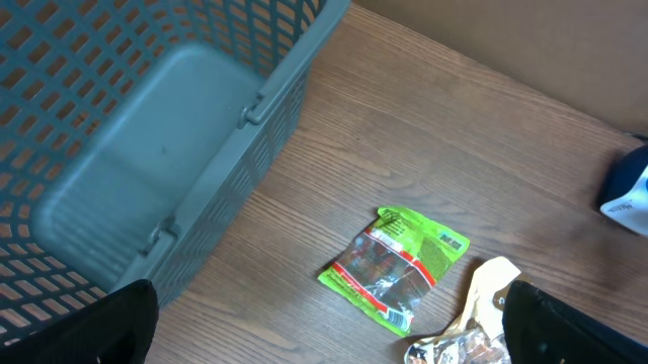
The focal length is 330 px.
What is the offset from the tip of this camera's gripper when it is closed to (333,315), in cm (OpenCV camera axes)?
(1.1, 15.3, 36.6)

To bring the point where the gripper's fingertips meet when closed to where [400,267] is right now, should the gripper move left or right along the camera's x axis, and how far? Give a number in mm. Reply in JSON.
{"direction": "right", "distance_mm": 100}

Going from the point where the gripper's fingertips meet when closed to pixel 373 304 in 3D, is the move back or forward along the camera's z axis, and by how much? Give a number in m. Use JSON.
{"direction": "forward", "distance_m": 0.339}

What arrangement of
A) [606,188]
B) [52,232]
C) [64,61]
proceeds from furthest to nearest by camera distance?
[606,188] → [52,232] → [64,61]

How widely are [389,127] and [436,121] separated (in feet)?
0.264

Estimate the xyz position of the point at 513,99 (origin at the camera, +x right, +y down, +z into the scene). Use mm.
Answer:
(318, -142, 554)

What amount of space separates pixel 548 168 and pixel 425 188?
209 mm

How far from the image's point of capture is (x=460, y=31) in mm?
545

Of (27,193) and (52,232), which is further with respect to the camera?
(52,232)

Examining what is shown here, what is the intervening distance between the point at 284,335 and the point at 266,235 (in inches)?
5.52

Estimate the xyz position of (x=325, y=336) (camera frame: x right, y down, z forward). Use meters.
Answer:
(-0.001, 0.212, 0.455)

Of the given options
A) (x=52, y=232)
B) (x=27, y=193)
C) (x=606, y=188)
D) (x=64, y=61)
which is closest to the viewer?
(x=64, y=61)

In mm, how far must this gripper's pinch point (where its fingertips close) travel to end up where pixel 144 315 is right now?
49

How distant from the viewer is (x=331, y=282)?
452mm

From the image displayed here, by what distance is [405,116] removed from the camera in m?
0.536

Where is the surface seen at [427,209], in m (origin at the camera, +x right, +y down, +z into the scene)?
(0.155, 0.040, 0.502)

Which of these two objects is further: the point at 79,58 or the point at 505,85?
the point at 505,85

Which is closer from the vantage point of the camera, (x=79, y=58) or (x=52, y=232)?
(x=79, y=58)

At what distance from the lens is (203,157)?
1.605 ft

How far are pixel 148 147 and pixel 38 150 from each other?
0.412 ft

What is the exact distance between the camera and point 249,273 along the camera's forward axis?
0.469 m

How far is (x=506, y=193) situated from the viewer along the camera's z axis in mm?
515

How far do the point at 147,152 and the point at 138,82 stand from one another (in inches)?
4.21

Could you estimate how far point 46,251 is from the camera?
435 millimetres

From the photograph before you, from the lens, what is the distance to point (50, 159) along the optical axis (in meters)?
0.422

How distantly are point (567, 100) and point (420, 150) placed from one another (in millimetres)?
275

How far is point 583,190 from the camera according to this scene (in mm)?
522
